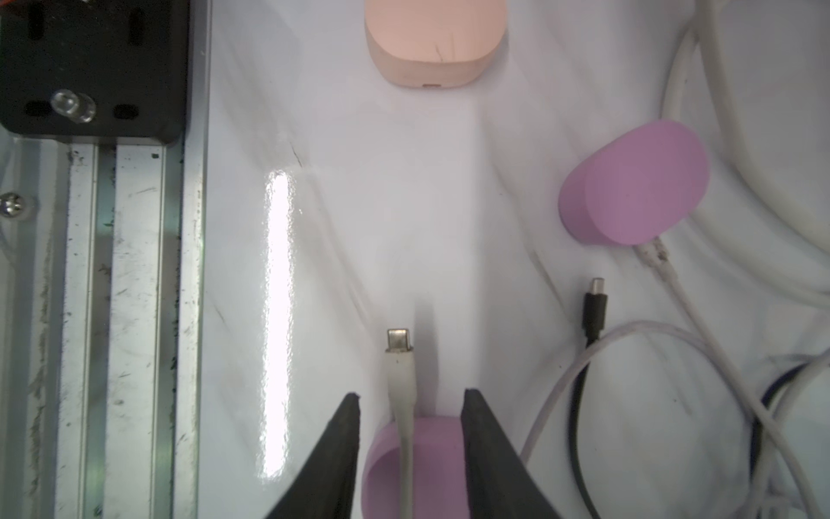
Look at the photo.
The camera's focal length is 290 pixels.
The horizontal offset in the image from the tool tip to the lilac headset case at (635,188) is 92 millimetres right.
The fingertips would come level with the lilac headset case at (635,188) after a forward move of 52 millimetres.
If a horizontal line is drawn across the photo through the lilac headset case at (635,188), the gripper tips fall below it.
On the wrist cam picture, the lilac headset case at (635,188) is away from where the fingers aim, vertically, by 56 millimetres up.
